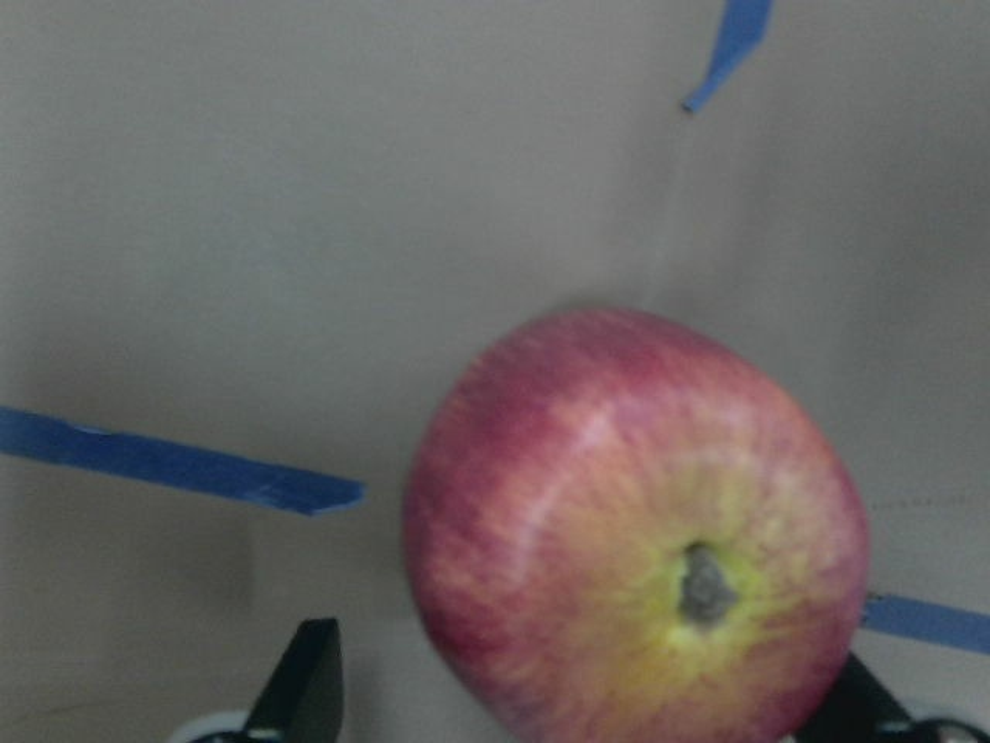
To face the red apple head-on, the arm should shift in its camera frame up.
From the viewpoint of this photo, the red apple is 5 inches away.
